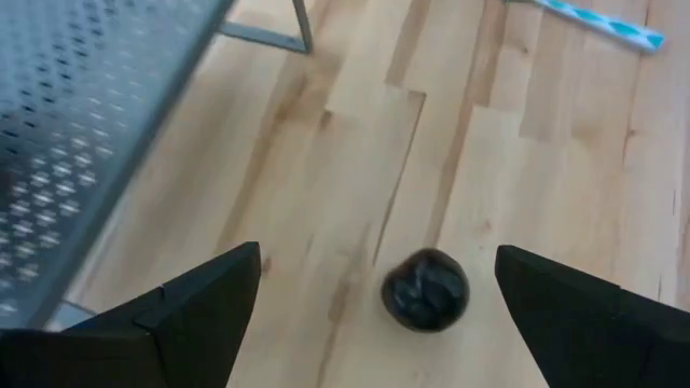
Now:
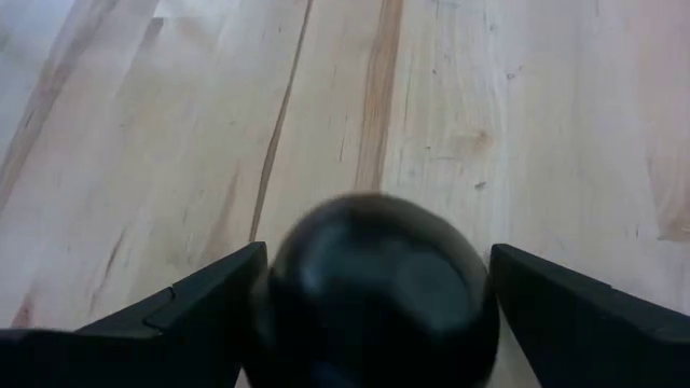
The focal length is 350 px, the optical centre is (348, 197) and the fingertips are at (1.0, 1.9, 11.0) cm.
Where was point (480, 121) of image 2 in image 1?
[488, 217]
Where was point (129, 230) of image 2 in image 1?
[317, 234]
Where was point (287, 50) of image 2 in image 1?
[400, 155]
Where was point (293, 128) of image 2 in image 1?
[401, 199]
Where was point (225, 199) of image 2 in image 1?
[365, 229]
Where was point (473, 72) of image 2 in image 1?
[489, 192]
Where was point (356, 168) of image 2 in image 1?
[429, 225]
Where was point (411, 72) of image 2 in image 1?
[461, 184]
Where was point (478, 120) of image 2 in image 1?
[487, 216]
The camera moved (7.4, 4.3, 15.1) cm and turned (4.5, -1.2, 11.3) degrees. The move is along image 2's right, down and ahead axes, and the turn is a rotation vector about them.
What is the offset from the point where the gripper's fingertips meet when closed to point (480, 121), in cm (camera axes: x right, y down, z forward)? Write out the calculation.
Match in image 1: (488, 217)
Lens distortion: small
Without the rotation = (488, 217) rotated by (-4.5, 1.2, -11.3) degrees = (501, 216)
Parallax in y = 216 - 121 = 95 px
Pixels from centre = 216 - 197 = 19 px
Depth = (focal length * move down - pixels from centre * move ahead) / parallax = (350 * 4.3 - 19 * 15.1) / 95 = (1505 - 286.9) / 95 = 1218.1 / 95 = 12.8 cm
Right of the camera = (x - centre x) * depth / focal length = (480 - 348) * 12.8 / 350 = 4.8 cm
Down from the camera = (y - centre y) * depth / focal length = (121 - 197) * 12.8 / 350 = -2.8 cm
From the fingertips = (right, down, depth) - fingertips = (4.8, -2.8, 12.8) - (1.0, 1.9, 11.0) = (3.8, -4.7, 1.8) cm
Between the fingers? no
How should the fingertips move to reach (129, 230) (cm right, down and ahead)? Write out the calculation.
Match in image 1: (317, 234)
Lens distortion: small
Without the rotation = (317, 234) rotated by (-4.5, 1.2, -11.3) degrees = (335, 267)
Parallax in x = 335 - 129 = 206 px
Pixels from centre = 335 - 348 = -13 px
Depth = (focal length * move right - pixels from centre * move ahead) / parallax = (350 * 7.4 - (-13) * 15.1) / 206 = (2590 - (-196.3)) / 206 = 2786.3 / 206 = 13.5 cm
Right of the camera = (x - centre x) * depth / focal length = (129 - 348) * 13.5 / 350 = -8.4 cm
Down from the camera = (y - centre y) * depth / focal length = (230 - 197) * 13.5 / 350 = 1.3 cm
From the fingertips = (right, down, depth) - fingertips = (-8.4, 1.3, 13.5) - (1.0, 1.9, 11.0) = (-9.4, -0.6, 2.5) cm
Between the fingers? no
